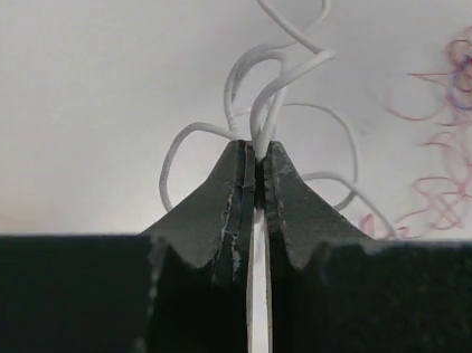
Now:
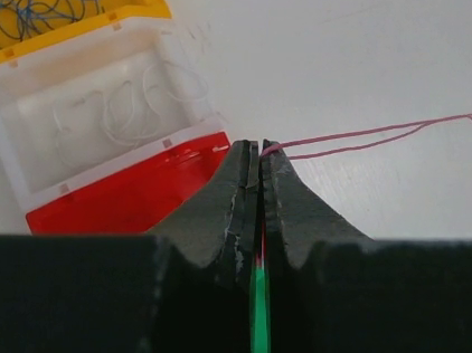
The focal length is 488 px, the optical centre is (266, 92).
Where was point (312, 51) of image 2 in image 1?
[103, 106]
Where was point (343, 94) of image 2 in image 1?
[153, 144]
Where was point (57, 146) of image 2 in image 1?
out of view
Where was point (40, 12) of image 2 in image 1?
out of view
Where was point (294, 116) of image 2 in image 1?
[100, 190]
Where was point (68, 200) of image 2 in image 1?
out of view
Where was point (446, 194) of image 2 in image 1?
hidden
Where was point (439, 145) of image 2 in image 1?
hidden
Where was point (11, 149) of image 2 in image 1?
out of view
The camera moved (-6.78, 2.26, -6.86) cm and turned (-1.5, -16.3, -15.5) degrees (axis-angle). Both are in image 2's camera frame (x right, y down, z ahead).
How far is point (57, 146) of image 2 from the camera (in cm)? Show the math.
Match in image 1: out of view, so can't triangulate
Depth by eye ≈ 46.1 cm
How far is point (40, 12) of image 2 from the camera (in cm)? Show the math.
Match in image 1: out of view, so can't triangulate
Depth by eye ≈ 47.9 cm
